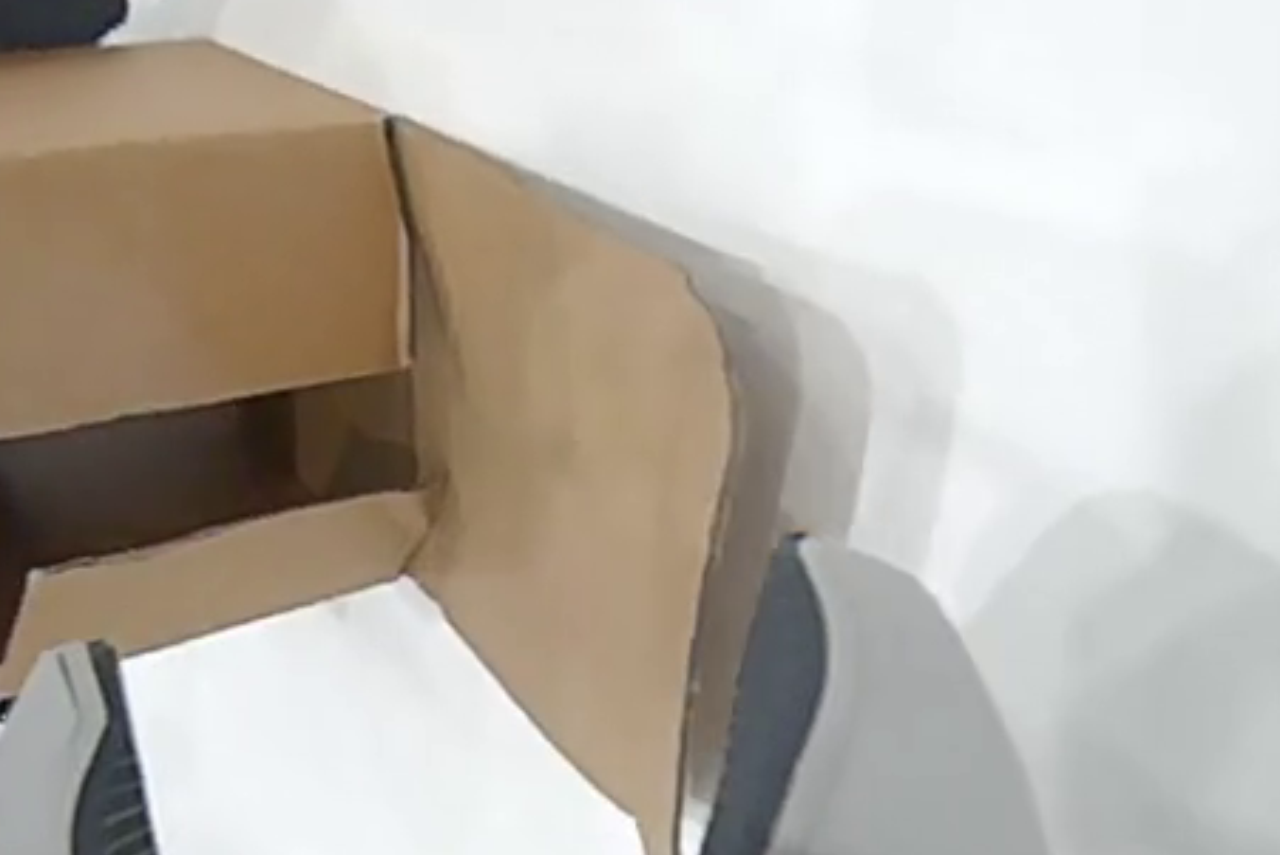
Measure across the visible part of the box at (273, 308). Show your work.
Physical span ≈ 8.6 cm
Endpoints: (179, 639), (335, 96)
Apparent span = √((335 − 179)² + (639 − 96)²) = 565 px
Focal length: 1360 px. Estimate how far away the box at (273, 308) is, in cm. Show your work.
Depth = focal length × physical span ÷ apparent span = 1360 × 8.6 ÷ 565 = 20.7 cm
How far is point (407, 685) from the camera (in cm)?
26.3
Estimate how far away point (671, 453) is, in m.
0.154
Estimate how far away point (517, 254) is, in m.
0.178
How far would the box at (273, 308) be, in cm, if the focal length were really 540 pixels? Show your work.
Depth = focal length × physical span ÷ apparent span = 540 × 8.6 ÷ 565 = 8.2 cm
